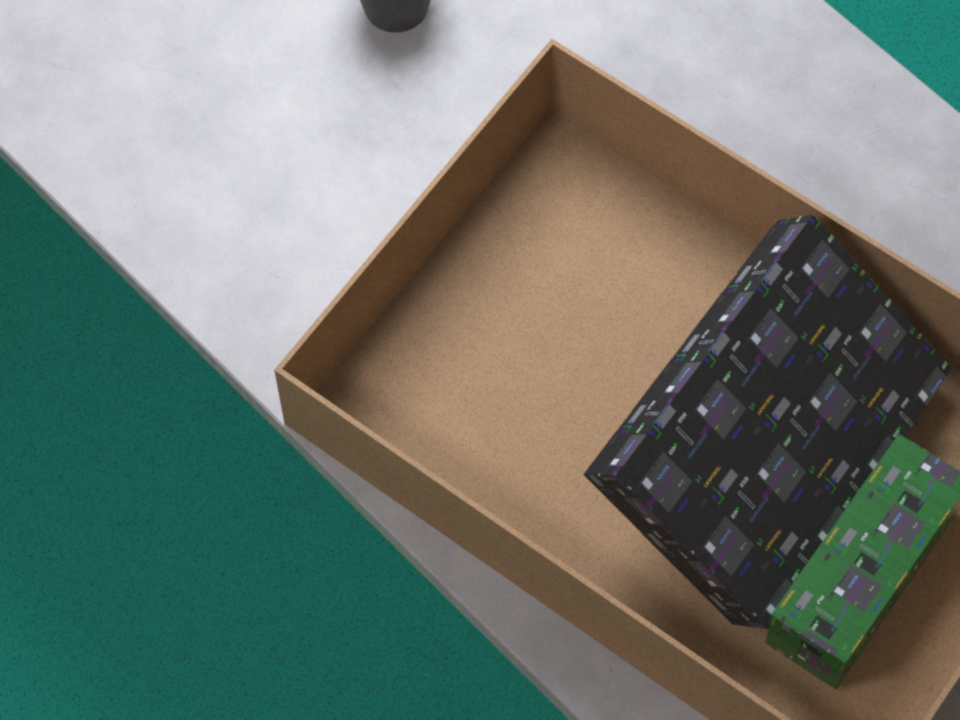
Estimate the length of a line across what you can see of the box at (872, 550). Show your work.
Real span ≈ 21.1 cm
Endpoints: (796, 663), (937, 457)
Span in pixels = √((937 - 796)² + (663 - 457)²) = 250 px
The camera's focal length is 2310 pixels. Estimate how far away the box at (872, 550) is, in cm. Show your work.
Depth = focal length × real span / span in pixels = 2310 × 21.1 / 250 = 195.0 cm
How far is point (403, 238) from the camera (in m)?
2.010
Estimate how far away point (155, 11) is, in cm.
220.9
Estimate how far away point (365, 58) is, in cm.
218.9
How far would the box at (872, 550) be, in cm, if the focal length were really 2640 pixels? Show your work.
Depth = focal length × real span / span in pixels = 2640 × 21.1 / 250 = 222.8 cm
